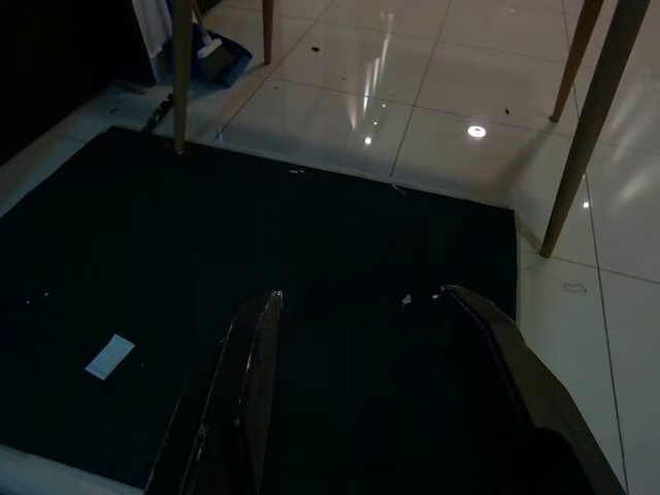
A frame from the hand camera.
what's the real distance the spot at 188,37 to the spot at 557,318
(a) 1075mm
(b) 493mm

a

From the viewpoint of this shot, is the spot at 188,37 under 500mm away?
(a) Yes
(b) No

b

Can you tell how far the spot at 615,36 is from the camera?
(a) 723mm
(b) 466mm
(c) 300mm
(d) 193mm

a

